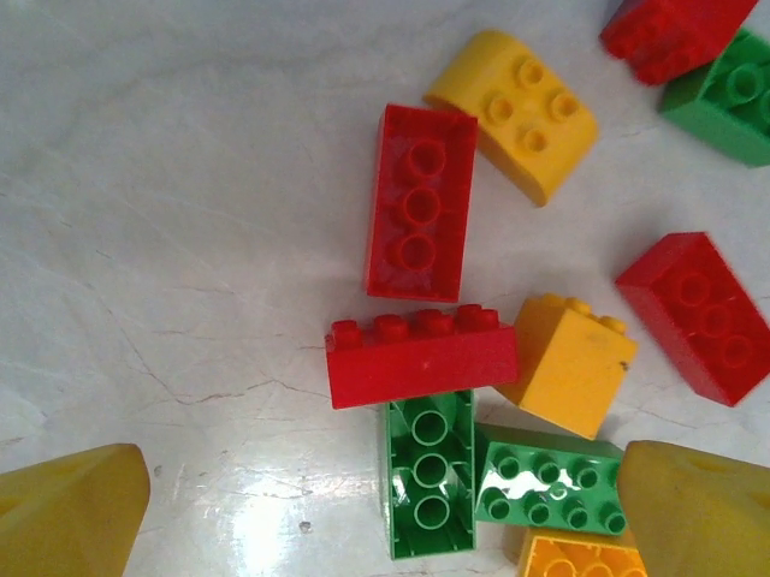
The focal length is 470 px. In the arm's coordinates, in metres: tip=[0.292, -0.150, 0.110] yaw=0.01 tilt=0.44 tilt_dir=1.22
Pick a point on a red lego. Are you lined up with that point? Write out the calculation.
Red lego: at (421, 357)
Spot straight below the gripper: (349, 391)
Error right in the picture ≈ 0.023 m
Error up in the picture ≈ 0.011 m
Picture right, in the arm's axes = (cos(yaw), sin(yaw)) = (cos(0.01), sin(0.01)) = (1.000, 0.010)
Picture up, in the arm's axes = (-sin(yaw), cos(yaw)) = (-0.010, 1.000)
Move = error right × picture right + error up × picture up = 0.023 × (1.000, 0.010) + 0.011 × (-0.010, 1.000) = (0.023, 0.011) m
Target = tip + move = (0.292, -0.150) + (0.023, 0.011) = (0.315, -0.139) m
Distance to move = √(0.023² + 0.011²) = 0.025 m
Lined up (within 0.02 m)? 0.025 ≥ 0.02, so no
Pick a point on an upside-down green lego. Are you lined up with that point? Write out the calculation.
Upside-down green lego: at (431, 475)
Spot straight below the gripper: (349, 391)
Error right in the picture ≈ 0.031 m
Error up in the picture ≈ -0.036 m
Picture right, in the arm's axes = (cos(yaw), sin(yaw)) = (cos(0.01), sin(0.01)) = (1.000, 0.010)
Picture up, in the arm's axes = (-sin(yaw), cos(yaw)) = (-0.010, 1.000)
Move = error right × picture right + error up × picture up = 0.031 × (1.000, 0.010) + (-0.036) × (-0.010, 1.000) = (0.031, -0.036) m
Target = tip + move = (0.292, -0.150) + (0.031, -0.036) = (0.323, -0.186) m
Distance to move = √(0.031² + (-0.036)²) = 0.048 m
Lined up (within 0.02 m)? 0.048 ≥ 0.02, so no
